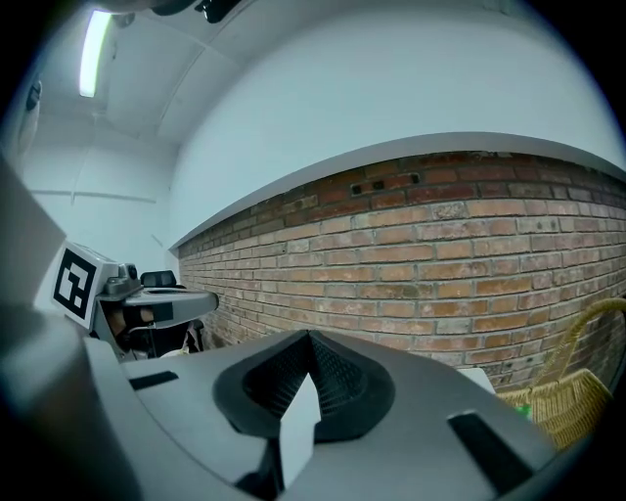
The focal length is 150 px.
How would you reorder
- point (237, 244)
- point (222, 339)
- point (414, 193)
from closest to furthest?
1. point (414, 193)
2. point (237, 244)
3. point (222, 339)

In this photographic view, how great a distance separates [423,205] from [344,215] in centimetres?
25.8

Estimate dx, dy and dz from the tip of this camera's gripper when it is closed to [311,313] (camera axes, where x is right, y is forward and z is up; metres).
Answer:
(0.008, 0.474, -0.166)

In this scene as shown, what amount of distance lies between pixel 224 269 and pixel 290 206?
650 millimetres

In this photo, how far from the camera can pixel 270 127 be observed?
1.638 feet

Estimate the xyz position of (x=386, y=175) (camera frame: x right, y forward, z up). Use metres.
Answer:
(0.252, 0.424, 0.280)

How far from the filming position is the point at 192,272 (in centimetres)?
130.3

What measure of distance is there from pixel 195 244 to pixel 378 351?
1674 millimetres

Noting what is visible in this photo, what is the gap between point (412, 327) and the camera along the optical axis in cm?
39.4

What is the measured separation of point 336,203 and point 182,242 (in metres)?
1.65

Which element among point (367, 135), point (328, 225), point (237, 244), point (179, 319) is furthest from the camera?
point (237, 244)

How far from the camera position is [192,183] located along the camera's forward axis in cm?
98.3

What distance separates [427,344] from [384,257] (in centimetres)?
32.3

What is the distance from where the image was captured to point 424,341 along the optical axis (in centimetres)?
37.0

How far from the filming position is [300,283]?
0.60m

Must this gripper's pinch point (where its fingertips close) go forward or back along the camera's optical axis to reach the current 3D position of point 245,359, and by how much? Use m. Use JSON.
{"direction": "back", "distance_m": 0.049}

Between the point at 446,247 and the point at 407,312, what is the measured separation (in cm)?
23.3

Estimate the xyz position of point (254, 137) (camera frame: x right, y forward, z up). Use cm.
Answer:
(-26.3, 55.0, 56.9)

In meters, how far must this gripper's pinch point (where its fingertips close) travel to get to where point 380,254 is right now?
0.42

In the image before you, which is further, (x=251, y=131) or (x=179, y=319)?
(x=251, y=131)

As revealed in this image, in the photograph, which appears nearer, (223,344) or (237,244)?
(237,244)

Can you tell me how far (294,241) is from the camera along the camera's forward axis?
0.62m

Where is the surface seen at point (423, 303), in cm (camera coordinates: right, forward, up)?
(34.2, 38.1, -13.5)

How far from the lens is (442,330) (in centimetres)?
34.4

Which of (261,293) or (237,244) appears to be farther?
(237,244)

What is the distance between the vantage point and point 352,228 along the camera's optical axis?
49.3 centimetres

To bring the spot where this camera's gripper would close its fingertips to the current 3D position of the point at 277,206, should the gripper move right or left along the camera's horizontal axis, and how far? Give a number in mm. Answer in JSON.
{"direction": "left", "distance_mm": 153}
